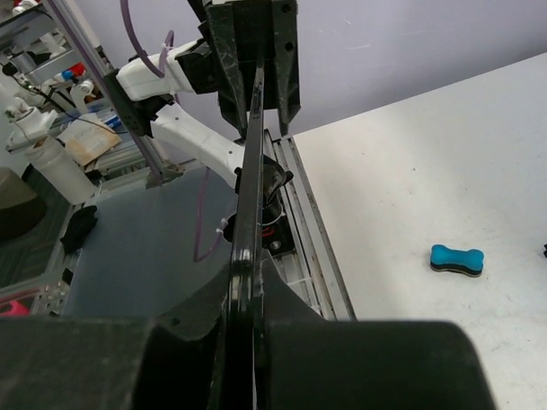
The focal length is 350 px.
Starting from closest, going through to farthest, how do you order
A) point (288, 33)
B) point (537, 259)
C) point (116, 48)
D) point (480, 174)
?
point (288, 33), point (537, 259), point (480, 174), point (116, 48)

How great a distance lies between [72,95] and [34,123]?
6.24 inches

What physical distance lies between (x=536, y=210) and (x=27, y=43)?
1022mm

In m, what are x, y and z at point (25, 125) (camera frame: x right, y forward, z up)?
(-0.841, 1.173, 0.270)

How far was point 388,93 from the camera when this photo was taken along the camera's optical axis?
93.3cm

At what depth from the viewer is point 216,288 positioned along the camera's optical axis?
0.316 ft

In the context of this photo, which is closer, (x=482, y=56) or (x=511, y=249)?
(x=511, y=249)

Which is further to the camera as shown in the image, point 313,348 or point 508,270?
point 508,270

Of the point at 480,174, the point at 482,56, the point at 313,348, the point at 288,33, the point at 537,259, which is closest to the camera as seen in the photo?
the point at 313,348

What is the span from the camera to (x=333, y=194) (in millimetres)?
728

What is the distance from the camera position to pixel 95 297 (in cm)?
71.0

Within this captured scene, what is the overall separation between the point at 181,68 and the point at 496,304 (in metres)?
0.546

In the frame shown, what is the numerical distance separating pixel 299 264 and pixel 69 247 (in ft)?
1.845

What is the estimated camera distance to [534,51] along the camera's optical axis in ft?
3.010

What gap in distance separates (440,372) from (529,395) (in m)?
0.515

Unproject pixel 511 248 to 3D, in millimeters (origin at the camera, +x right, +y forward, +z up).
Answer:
(367, 540, -67)

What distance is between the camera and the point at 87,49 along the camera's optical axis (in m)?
0.698

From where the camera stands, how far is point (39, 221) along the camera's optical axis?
2404 millimetres

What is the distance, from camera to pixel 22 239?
2.305 meters

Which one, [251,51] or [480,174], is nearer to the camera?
[251,51]

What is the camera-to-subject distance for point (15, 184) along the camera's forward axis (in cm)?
227.3

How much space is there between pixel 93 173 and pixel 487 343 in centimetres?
102.3

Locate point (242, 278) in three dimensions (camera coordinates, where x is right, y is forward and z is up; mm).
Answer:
(-9, 102, -21)
